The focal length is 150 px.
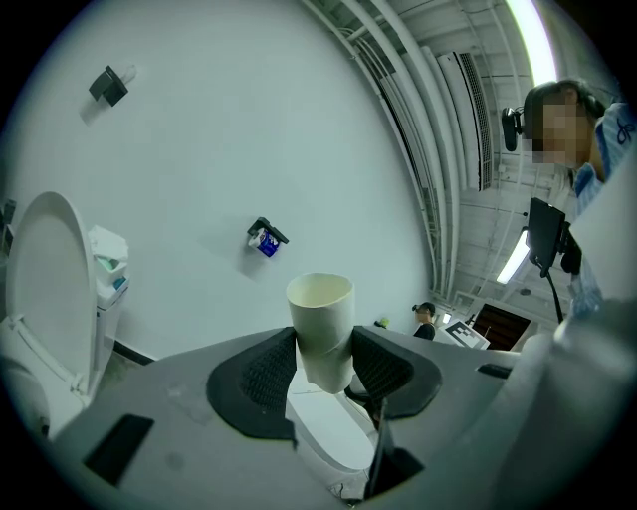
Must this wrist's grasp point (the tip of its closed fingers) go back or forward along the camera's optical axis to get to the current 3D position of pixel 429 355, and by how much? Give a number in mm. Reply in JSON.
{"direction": "back", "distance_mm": 62}

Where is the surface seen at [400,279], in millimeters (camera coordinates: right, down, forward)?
(1062, 335, 1858)

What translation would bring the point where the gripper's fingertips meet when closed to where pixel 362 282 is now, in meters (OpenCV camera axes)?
(0.373, 0.203, 1.223)

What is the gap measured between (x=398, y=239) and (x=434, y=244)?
3.679 ft

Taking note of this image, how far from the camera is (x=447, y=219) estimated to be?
1.613m

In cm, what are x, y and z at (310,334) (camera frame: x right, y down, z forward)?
(-0.7, 4.7, 8.2)

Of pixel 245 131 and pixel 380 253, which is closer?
pixel 245 131

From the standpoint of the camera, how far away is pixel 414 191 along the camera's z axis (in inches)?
62.19

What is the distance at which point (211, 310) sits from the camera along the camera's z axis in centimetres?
64.3

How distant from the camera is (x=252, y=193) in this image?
64.3 cm

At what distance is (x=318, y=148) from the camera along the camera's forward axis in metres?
0.774

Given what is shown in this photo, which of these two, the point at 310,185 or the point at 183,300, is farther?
the point at 310,185

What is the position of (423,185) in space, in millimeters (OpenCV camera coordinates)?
(1205, -809, 1479)

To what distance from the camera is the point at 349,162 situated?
927mm

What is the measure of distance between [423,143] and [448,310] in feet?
14.879

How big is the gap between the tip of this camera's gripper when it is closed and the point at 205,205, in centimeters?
71.0

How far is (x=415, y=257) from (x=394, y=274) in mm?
639

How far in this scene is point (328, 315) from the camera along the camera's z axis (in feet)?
0.253

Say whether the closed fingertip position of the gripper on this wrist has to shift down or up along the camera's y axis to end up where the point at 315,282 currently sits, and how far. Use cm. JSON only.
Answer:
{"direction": "up", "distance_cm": 3.5}

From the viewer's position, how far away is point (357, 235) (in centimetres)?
113.8

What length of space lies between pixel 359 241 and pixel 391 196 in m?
0.595

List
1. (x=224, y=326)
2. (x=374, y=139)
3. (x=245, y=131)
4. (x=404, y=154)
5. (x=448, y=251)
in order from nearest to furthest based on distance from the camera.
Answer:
(x=245, y=131) → (x=224, y=326) → (x=374, y=139) → (x=404, y=154) → (x=448, y=251)

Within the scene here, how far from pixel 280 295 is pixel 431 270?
3307 millimetres

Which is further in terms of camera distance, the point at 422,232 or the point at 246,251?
the point at 422,232

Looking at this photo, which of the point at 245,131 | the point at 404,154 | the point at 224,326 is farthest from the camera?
the point at 404,154

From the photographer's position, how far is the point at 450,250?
1.936 m

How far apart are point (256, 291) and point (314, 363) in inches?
30.58
